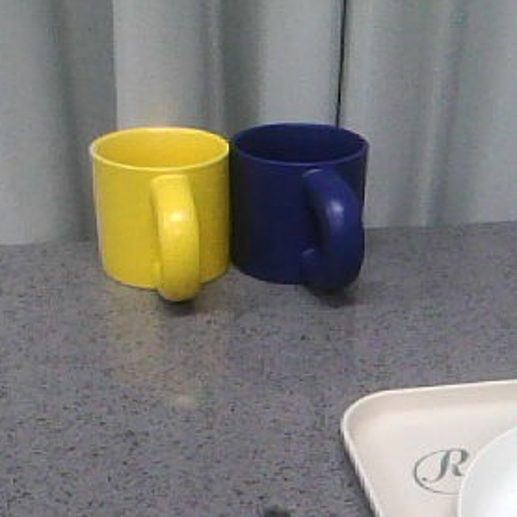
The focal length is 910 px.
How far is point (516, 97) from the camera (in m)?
0.641
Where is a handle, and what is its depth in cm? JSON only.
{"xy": [331, 266], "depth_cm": 54.9}
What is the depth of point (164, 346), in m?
0.520
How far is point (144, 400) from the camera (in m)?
0.472
